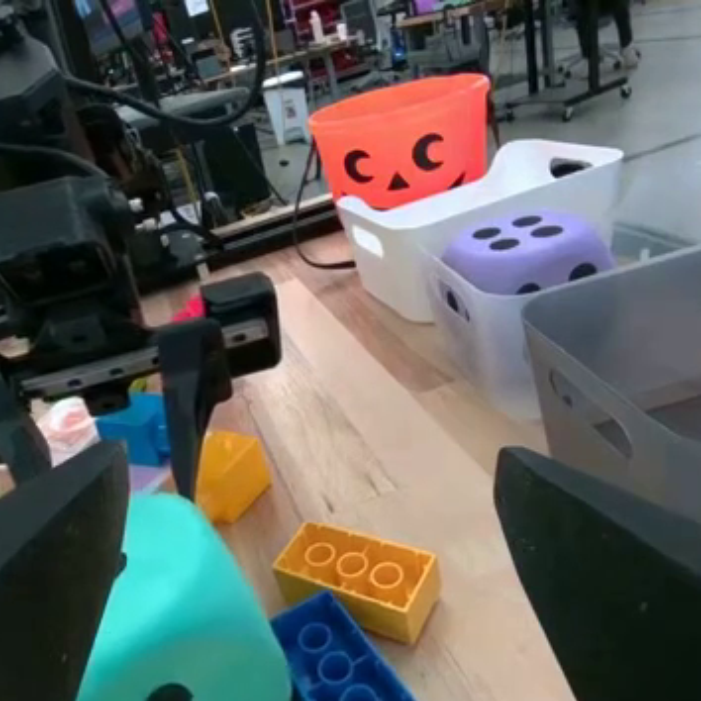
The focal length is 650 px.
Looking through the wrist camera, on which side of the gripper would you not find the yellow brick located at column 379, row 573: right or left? left
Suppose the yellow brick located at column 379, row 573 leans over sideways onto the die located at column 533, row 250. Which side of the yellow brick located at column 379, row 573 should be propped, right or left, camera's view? right
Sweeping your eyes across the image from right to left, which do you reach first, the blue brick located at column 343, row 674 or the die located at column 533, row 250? the die
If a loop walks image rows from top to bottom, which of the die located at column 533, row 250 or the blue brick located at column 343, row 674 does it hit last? the blue brick
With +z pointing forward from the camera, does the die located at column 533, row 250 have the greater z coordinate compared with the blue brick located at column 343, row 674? yes
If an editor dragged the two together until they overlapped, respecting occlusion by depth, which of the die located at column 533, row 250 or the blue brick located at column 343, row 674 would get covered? the die
